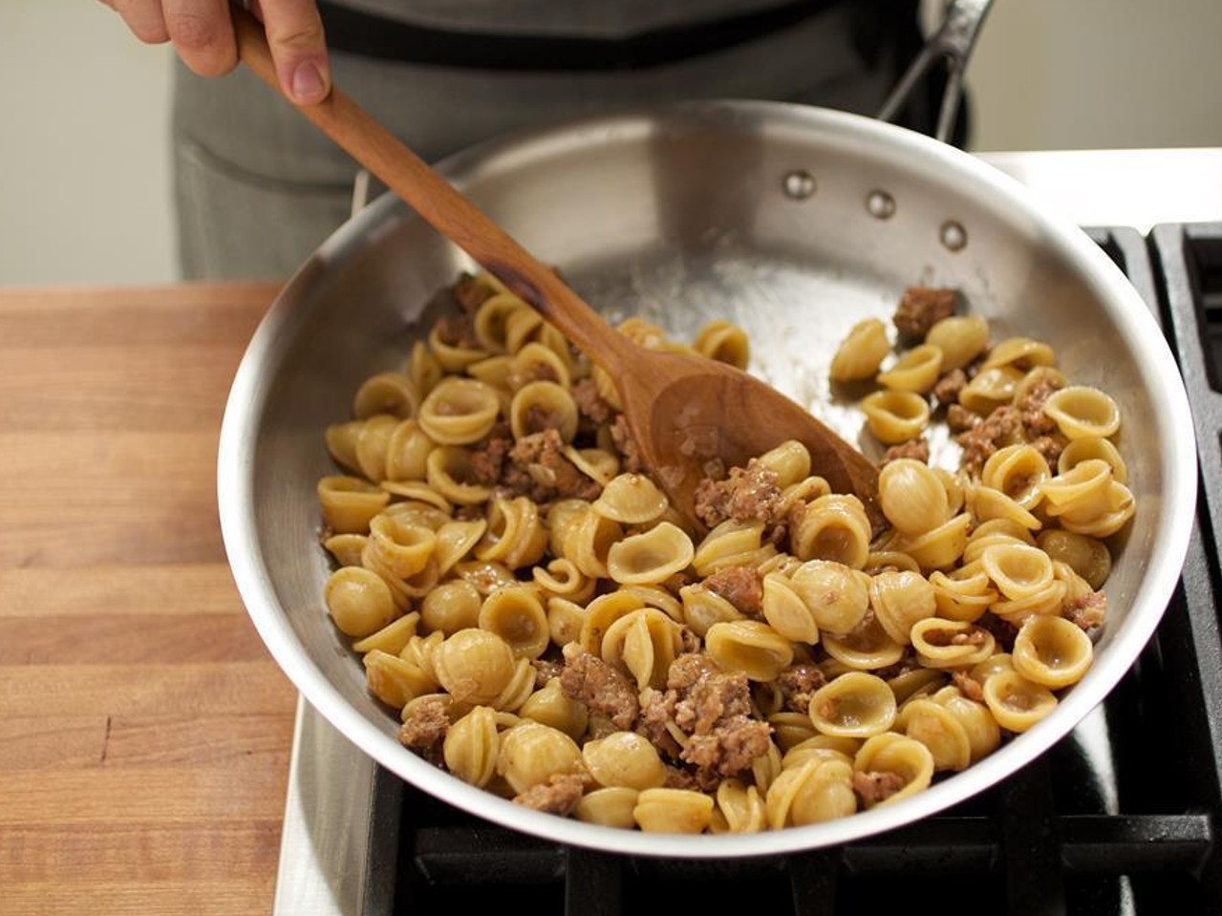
### From where this photo was taken, how far away is the cooked pasta shell at pixel (853, 706)? (in cm) Return JSON.
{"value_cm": 63.6}

### Tell me the distance from the camera to point (1184, 649). (in cm) Return JSON.
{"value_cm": 62.6}

### I want to know how far the wooden spoon is from the camera. (in cm) Return JSON.
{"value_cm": 69.3}

### Straight-line distance, the wooden spoon handle at pixel (440, 202) to the stainless steel skillet at pixel (682, 270)? (in cm) Return JSON.
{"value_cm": 11.7}

### Has the wooden spoon handle at pixel (440, 202) got more than 50 cm of space between it and the camera? Return JSON.
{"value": true}

